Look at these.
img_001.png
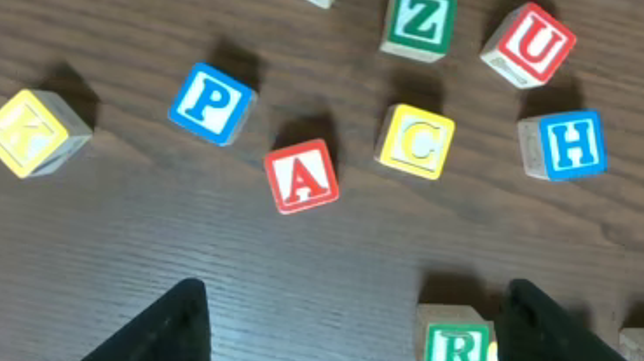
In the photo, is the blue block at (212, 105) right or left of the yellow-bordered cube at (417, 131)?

Left.

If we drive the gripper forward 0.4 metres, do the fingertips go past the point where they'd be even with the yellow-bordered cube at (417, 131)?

Yes.

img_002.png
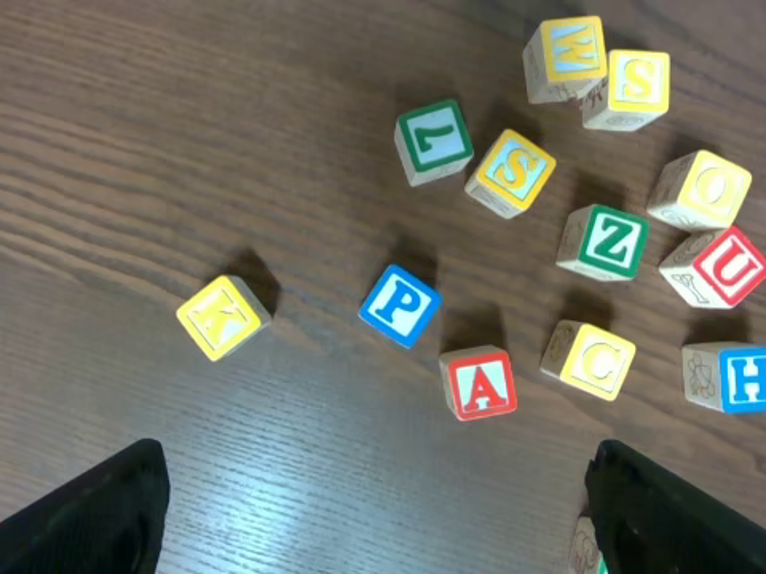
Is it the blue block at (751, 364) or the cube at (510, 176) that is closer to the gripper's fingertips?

The cube.

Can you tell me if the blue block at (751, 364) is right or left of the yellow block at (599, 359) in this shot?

Right.

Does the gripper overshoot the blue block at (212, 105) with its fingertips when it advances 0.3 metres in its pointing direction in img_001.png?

Yes.

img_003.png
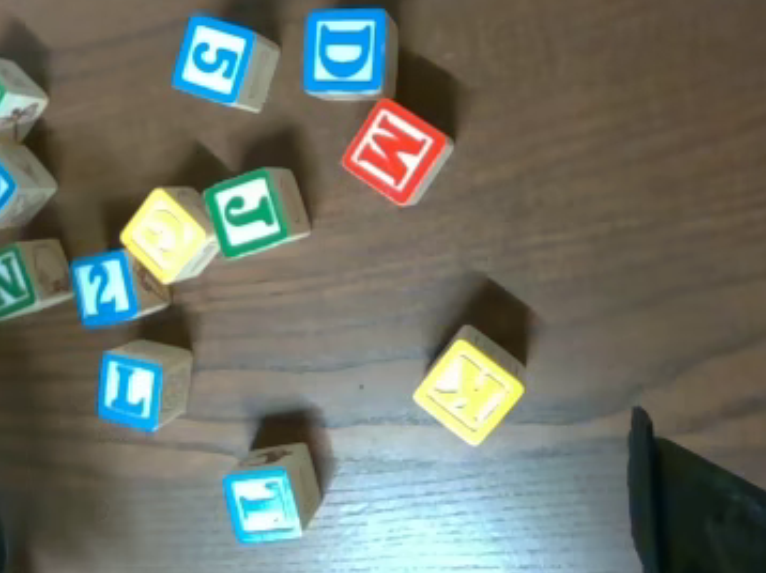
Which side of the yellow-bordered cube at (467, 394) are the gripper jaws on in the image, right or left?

Left.

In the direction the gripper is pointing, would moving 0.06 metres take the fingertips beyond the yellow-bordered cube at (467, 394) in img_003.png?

No.

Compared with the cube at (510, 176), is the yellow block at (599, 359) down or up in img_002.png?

Down.

